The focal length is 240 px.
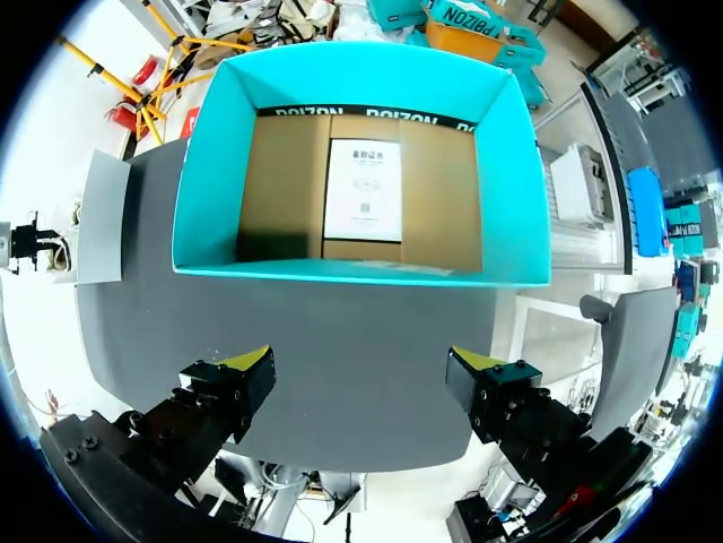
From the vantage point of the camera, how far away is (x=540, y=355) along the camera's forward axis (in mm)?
1132

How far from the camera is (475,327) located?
0.35 meters

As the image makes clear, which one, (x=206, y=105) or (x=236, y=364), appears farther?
(x=206, y=105)

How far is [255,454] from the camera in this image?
0.35 metres

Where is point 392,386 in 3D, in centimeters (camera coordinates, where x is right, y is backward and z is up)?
(4.8, -35.2, -19.0)

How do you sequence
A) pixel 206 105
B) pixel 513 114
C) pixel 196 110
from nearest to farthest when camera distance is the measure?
pixel 206 105 < pixel 513 114 < pixel 196 110

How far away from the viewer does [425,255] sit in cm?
34.9

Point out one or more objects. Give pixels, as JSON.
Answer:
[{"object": "teal shoebox", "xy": [362, 273]}]

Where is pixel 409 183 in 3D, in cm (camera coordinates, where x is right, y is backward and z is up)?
(7.2, -34.9, 13.1)

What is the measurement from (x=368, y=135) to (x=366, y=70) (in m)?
0.12

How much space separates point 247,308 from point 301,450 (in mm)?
295

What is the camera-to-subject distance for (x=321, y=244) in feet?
1.14

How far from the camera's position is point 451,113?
1.019 feet

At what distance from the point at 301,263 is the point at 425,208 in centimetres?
20.0

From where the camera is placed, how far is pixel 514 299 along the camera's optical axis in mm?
1114

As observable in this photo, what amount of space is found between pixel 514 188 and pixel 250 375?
336mm

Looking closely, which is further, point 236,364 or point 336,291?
point 336,291

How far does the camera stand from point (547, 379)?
112.8cm
